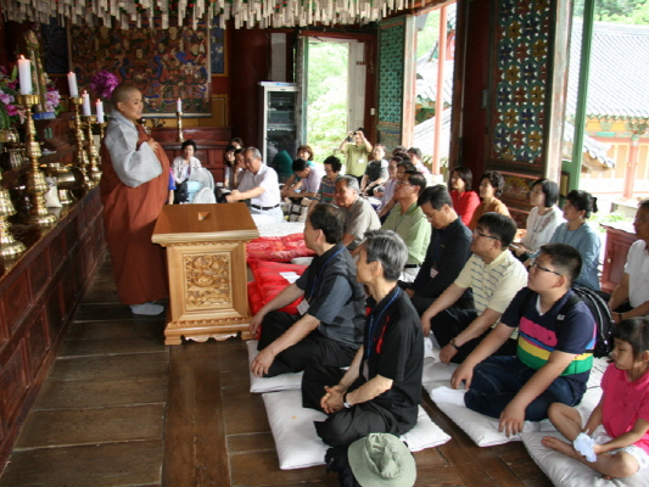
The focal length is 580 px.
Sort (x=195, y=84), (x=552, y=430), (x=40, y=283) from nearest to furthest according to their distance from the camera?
(x=552, y=430), (x=40, y=283), (x=195, y=84)

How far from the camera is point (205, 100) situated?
962 centimetres

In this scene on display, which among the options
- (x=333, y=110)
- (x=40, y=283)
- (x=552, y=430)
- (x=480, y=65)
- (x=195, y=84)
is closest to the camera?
(x=552, y=430)

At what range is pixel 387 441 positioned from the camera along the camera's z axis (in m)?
1.91

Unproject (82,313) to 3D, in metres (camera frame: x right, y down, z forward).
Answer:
(-1.51, 0.44, 3.59)

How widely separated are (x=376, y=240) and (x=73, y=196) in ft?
8.28

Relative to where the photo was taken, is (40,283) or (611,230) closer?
(40,283)

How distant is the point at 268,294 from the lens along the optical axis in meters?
3.47

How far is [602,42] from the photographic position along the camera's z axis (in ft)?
33.2

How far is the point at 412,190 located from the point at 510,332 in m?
1.61

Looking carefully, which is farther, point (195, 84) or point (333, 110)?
point (333, 110)

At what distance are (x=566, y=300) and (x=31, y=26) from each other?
8.74 metres

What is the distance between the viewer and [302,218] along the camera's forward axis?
244 inches

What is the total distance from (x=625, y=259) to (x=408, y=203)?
1.49 meters

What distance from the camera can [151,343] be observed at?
318 centimetres

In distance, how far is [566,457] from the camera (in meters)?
2.07

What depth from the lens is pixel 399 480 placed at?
1803 mm

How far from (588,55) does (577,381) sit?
3454mm

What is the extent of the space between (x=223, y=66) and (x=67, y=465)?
8.46 metres

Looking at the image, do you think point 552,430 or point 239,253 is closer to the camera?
point 552,430

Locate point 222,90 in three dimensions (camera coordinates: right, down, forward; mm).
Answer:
(-1726, -2578, 9752)

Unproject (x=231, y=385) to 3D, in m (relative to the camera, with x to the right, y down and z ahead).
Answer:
(-0.44, 0.67, 2.72)

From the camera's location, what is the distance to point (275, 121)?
9.43 metres
